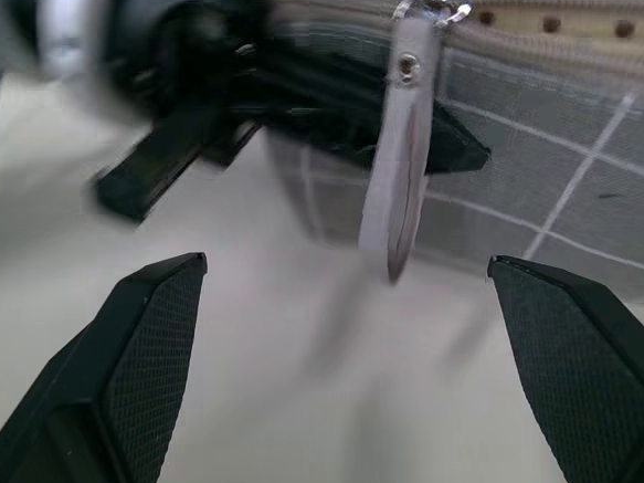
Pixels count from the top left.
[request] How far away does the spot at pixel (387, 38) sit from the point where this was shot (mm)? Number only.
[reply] 118
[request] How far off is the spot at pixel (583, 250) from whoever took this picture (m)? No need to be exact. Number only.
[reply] 0.17
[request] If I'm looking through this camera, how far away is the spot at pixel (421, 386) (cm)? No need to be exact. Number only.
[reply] 18
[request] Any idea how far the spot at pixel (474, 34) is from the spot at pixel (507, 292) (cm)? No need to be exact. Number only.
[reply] 7
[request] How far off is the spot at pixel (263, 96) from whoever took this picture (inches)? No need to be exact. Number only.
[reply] 5
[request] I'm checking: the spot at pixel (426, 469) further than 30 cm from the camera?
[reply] no
